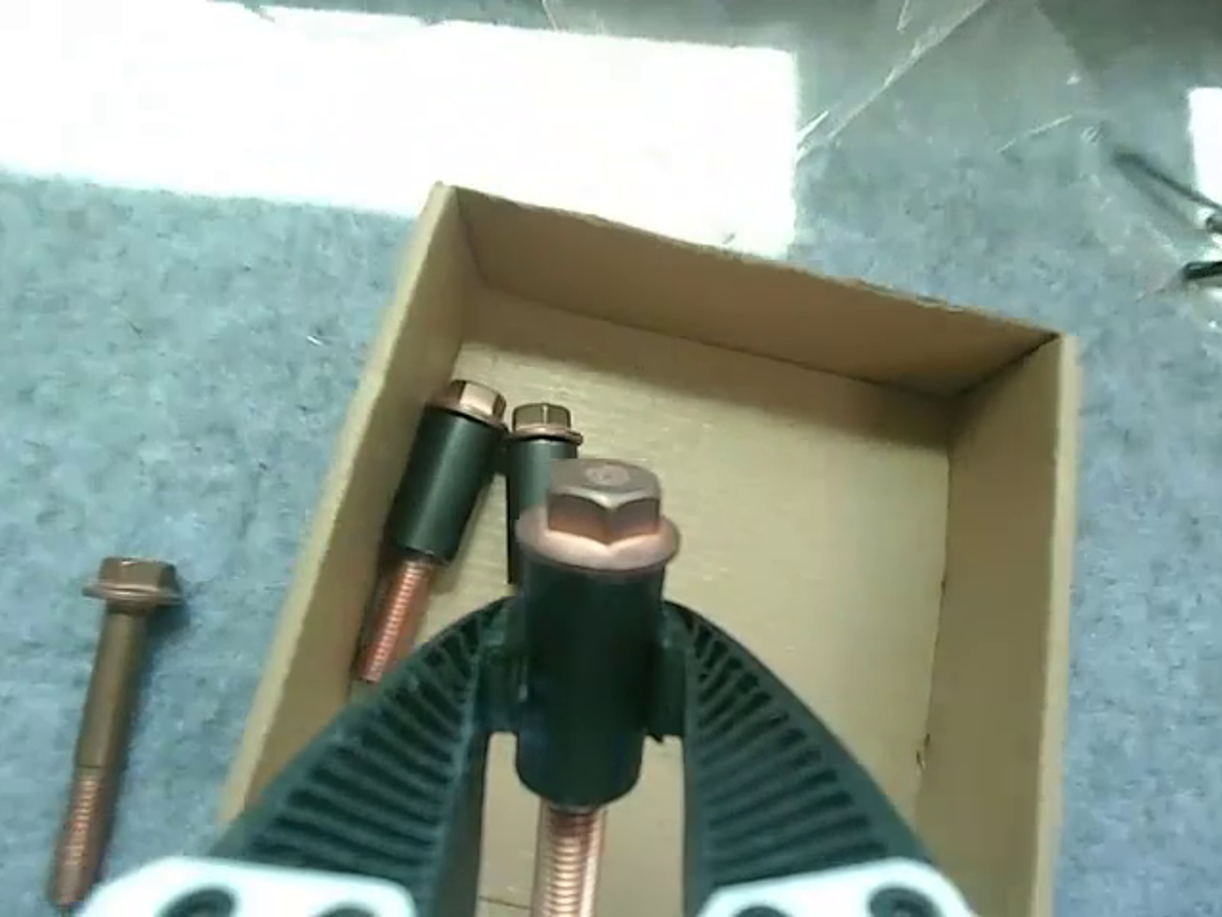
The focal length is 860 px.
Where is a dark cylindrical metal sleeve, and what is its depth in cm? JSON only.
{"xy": [451, 463], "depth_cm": 20.8}
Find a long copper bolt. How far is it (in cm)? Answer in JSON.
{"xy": [566, 858], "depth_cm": 12.6}
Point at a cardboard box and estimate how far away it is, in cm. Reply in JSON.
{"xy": [860, 447], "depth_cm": 23.9}
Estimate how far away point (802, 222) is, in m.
0.260
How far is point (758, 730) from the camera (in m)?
0.097
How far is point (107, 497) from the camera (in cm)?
21.5
